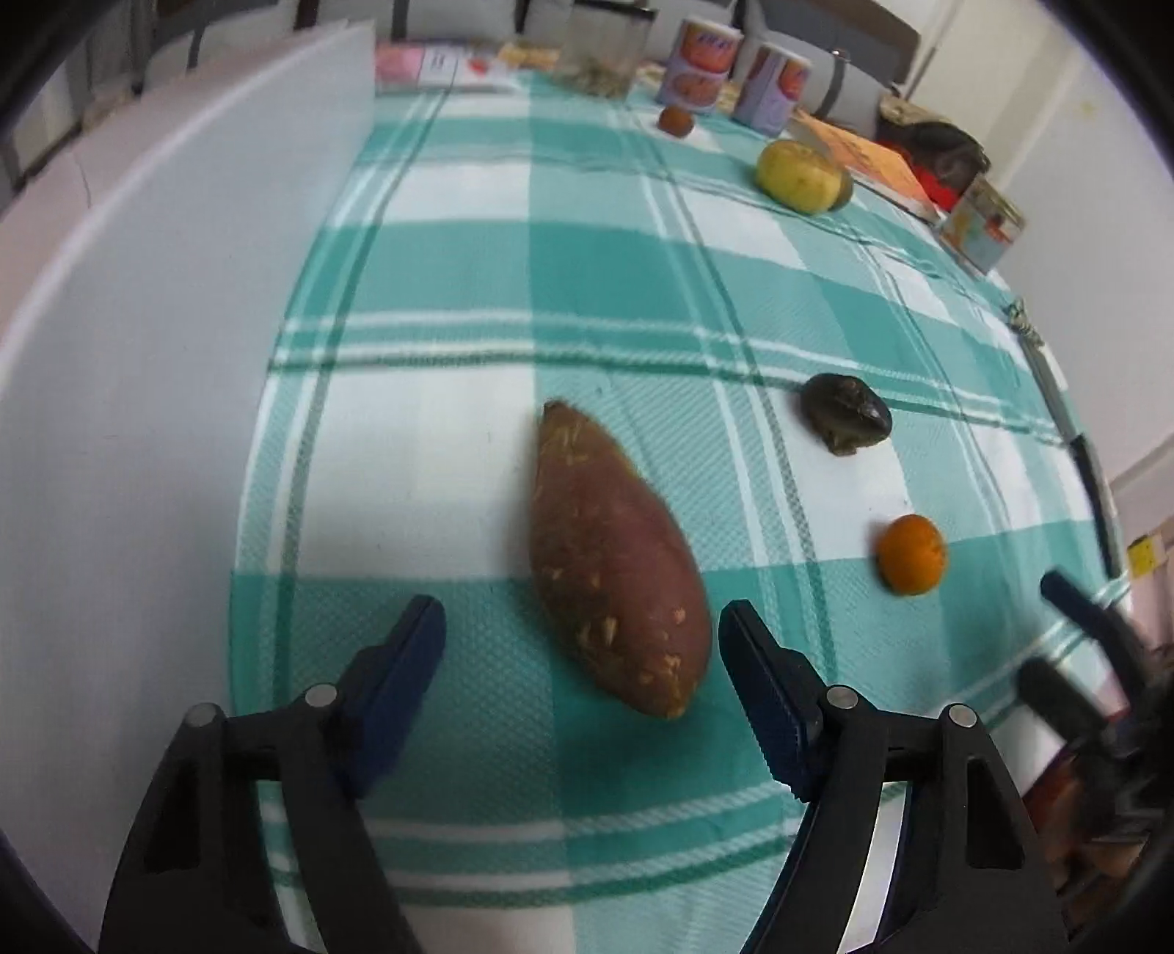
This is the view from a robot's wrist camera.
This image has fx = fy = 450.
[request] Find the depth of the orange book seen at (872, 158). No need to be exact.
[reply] 40 centimetres
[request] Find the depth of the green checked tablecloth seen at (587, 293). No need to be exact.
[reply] 18 centimetres
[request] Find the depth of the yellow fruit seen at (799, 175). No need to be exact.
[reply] 25 centimetres
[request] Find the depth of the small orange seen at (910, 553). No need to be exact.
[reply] 14 centimetres
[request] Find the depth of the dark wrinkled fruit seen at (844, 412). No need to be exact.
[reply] 16 centimetres
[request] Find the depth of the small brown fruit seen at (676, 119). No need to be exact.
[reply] 29 centimetres
